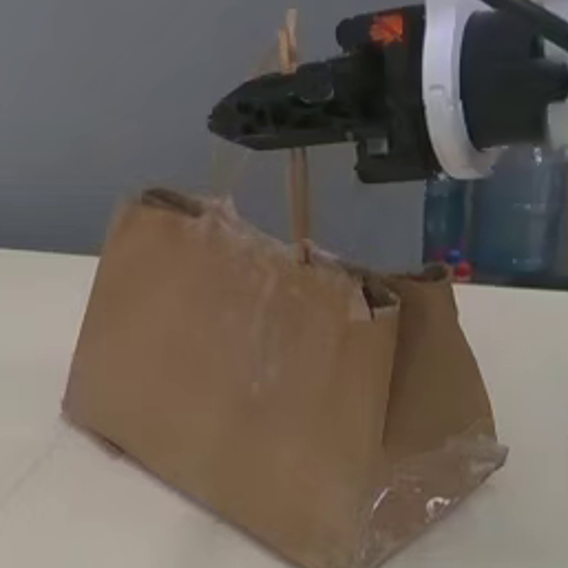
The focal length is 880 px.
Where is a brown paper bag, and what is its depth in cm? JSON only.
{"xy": [308, 396], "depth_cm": 35.3}
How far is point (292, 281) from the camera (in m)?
0.355
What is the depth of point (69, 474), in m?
0.450
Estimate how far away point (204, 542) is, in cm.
39.3
